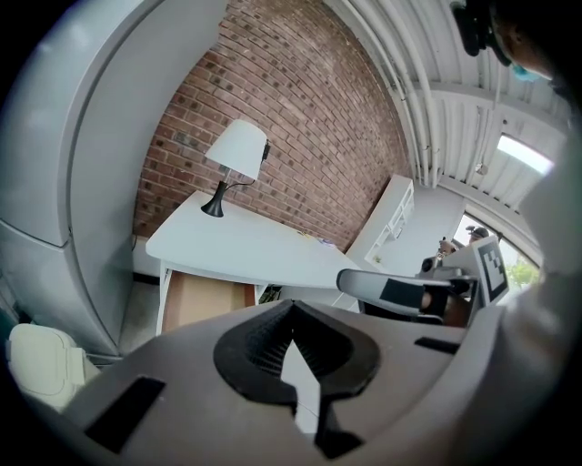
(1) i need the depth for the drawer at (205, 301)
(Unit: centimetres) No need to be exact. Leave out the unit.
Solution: 42
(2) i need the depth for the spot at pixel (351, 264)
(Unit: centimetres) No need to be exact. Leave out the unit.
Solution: 105
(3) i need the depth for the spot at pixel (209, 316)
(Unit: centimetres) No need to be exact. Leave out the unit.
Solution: 40
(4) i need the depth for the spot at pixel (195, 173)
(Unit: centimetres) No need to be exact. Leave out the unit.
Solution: 65
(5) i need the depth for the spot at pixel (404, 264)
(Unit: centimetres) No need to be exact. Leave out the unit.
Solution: 205
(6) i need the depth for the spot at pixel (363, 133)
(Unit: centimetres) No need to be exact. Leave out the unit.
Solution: 107
